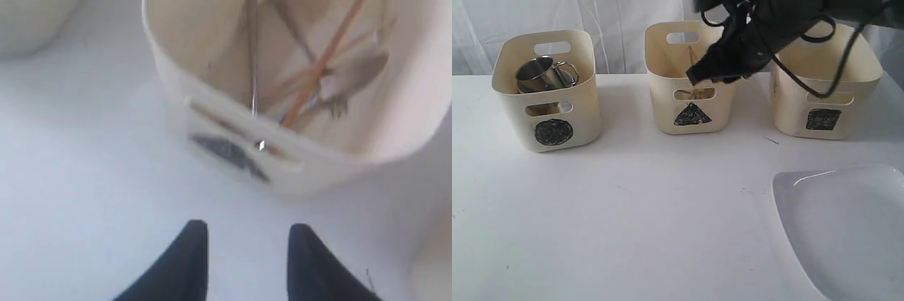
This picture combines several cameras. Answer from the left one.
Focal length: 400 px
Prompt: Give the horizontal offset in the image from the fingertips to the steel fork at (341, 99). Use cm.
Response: Something like 8.4 centimetres right.

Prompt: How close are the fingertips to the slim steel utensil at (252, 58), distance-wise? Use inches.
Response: About 11.0 inches.

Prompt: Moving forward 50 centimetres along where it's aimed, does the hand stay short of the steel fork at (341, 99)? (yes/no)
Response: No.

